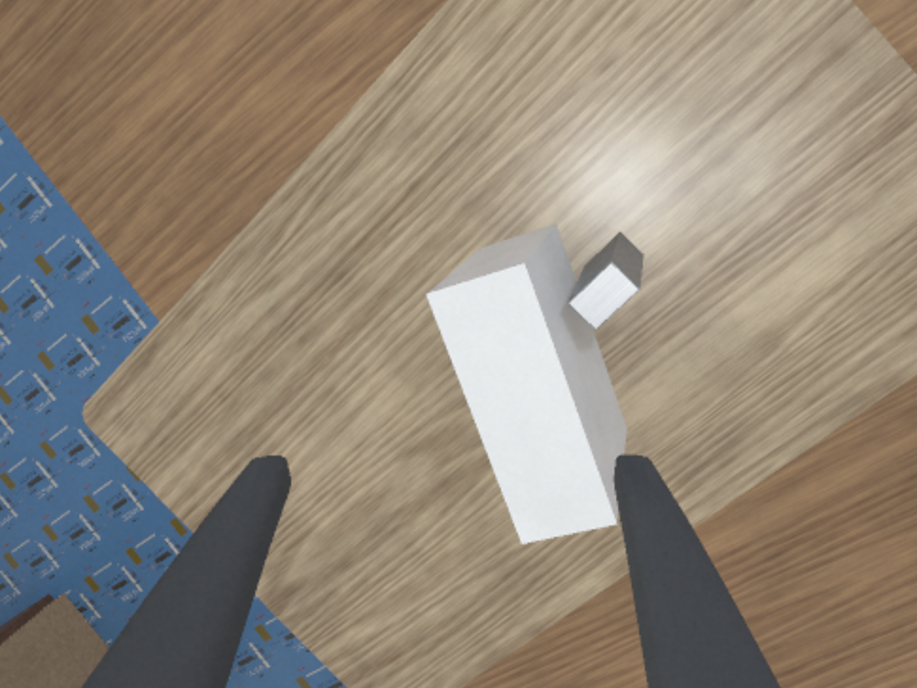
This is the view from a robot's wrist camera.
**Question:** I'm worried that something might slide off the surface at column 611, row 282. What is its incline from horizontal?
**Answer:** Approx. 1°

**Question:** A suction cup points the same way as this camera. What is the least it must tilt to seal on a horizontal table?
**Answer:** Approx. 25°

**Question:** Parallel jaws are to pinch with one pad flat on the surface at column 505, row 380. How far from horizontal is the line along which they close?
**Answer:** Approx. 90°

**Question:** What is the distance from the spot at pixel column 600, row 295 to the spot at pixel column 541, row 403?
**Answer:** Approx. 6.9 cm

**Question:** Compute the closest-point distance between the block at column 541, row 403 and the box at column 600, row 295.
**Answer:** Approx. 0.9 cm

